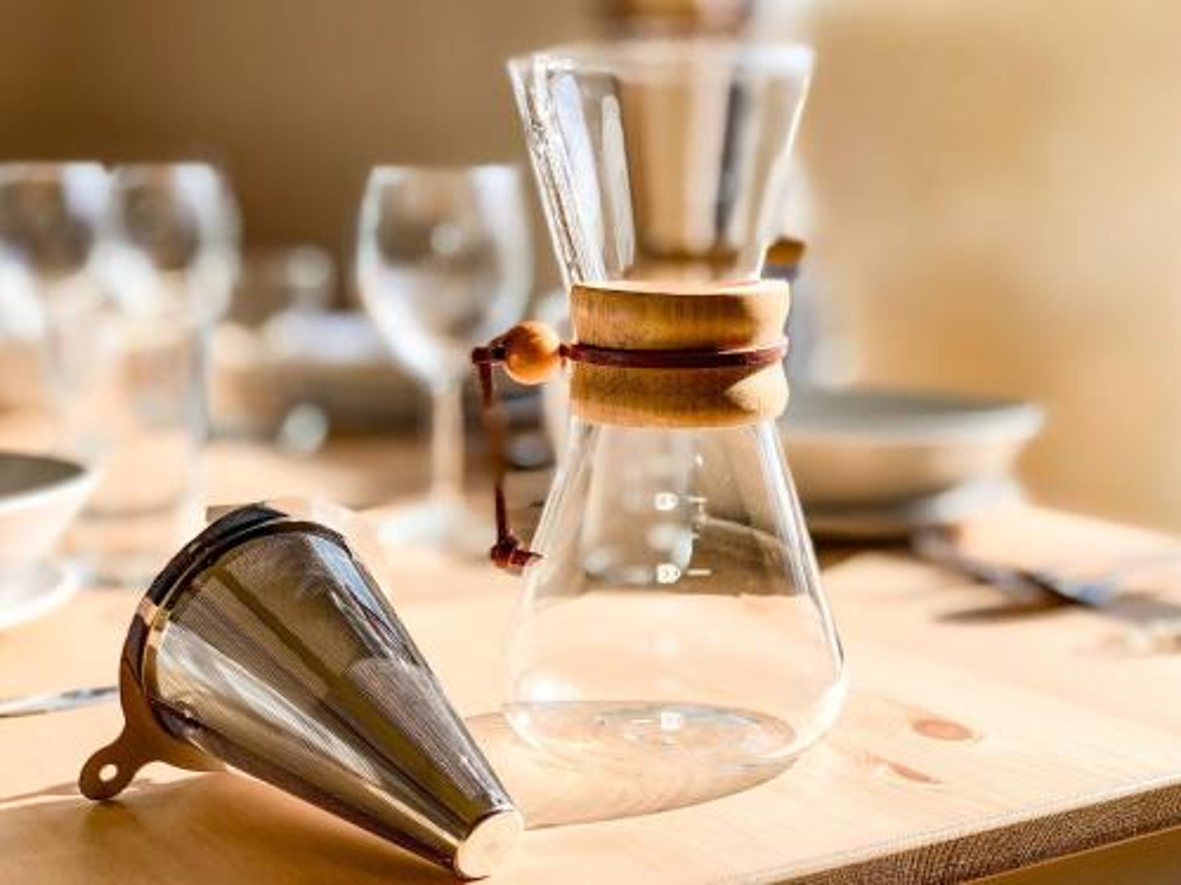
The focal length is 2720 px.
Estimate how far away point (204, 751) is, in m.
0.746
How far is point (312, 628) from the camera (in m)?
0.735
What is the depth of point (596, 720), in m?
0.779
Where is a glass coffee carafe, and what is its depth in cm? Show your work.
Location: (655, 437)
Edges: (655, 41), (676, 770)
Size in pixels = √((676 - 655)² + (770 - 41)²) = 729 px
Actual size ≈ 21.0 cm
Distance from the camera = focal length × actual size / size in pixels = 2720 × 21.0 / 729 = 78.4 cm
